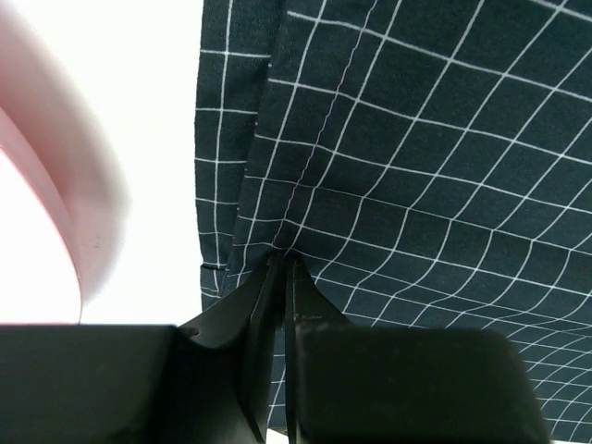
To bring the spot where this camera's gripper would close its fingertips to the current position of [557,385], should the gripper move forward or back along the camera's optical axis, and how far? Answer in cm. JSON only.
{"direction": "forward", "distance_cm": 5.0}

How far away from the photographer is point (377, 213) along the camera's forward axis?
0.394 ft

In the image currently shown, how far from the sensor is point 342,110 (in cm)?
9.8

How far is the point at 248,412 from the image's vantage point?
81 mm

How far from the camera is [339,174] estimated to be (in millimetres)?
112

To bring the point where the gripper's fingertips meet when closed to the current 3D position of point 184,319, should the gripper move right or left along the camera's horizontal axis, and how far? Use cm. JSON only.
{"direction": "left", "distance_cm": 4.7}

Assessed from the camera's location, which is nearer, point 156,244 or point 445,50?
point 445,50

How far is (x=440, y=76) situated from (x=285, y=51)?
0.129ft

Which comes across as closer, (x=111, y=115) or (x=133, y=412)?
(x=133, y=412)

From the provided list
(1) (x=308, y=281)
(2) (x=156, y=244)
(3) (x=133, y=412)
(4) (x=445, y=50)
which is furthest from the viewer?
(2) (x=156, y=244)

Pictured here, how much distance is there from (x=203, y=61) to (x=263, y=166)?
0.033m

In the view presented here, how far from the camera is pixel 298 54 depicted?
8.7 centimetres

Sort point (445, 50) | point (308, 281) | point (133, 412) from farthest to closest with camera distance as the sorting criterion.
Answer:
point (308, 281)
point (445, 50)
point (133, 412)

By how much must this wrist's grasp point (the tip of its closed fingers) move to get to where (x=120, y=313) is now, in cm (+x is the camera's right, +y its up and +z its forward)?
(-7.6, -2.4, 2.0)

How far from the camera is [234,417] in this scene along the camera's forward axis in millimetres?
69

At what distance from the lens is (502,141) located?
4.02 inches

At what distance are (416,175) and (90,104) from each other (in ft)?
0.321

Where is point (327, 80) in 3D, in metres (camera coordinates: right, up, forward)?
(0.008, 0.037, 0.092)

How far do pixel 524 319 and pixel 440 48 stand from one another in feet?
0.397

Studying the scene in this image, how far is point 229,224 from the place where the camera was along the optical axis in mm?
127

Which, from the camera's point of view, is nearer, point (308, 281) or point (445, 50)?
point (445, 50)

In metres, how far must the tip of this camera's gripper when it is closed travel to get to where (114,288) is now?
0.074

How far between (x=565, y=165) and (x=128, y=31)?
0.127 metres

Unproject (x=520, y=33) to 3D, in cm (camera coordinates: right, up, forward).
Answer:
(5.2, 4.5, 8.4)

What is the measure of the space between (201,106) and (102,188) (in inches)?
1.96

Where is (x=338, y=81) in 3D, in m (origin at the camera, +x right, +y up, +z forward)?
(0.011, 0.037, 0.093)

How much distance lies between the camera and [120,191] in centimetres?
12.4
